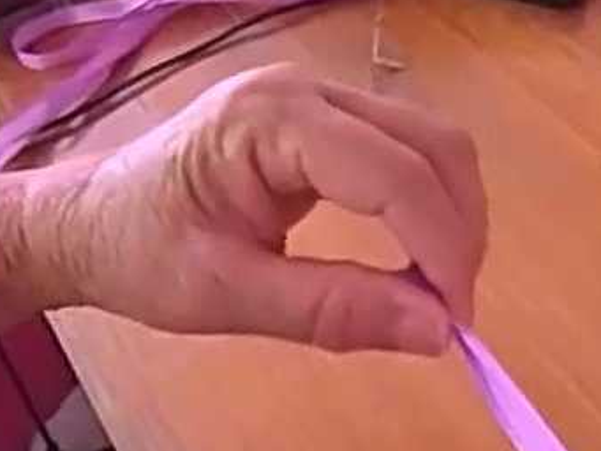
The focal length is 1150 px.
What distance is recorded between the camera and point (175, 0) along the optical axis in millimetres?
602

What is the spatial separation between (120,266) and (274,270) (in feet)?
0.133

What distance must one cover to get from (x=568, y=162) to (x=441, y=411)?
127 mm

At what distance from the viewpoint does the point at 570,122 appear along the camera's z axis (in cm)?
48.8

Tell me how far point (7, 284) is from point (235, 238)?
7.3 centimetres

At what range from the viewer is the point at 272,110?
0.288 meters

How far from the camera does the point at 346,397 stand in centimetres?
42.0

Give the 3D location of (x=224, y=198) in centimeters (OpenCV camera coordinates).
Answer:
(-1.8, -0.7, 29.5)

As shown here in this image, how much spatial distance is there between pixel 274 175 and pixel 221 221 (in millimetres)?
18

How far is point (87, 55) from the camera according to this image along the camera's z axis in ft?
1.971

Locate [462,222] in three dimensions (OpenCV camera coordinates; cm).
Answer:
(4.1, -0.1, 28.8)

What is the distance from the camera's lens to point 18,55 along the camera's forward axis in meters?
0.602

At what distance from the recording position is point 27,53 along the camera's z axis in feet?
1.978

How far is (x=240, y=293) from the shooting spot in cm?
29.1

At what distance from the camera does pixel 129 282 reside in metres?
0.300

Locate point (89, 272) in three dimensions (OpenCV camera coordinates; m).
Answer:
(-0.053, 0.012, 0.310)
